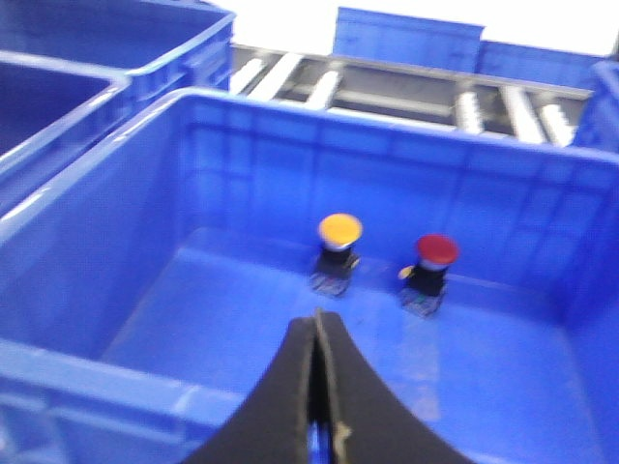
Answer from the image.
(1) Confirm or deny: the yellow button at 340,229 is wider than 5 centimeters. Write 1 for yes and 0 for no.
Solution: 0
(2) I'd like to know the width of the red button at 437,248.
Solution: 3.5 centimeters
(3) how far apart the red button at 437,248 and the yellow button at 340,229
Solution: 8.6 centimeters
(4) Of the yellow button at 340,229 and the blue box at 366,34, which lies nearer to the camera?
Solution: The yellow button
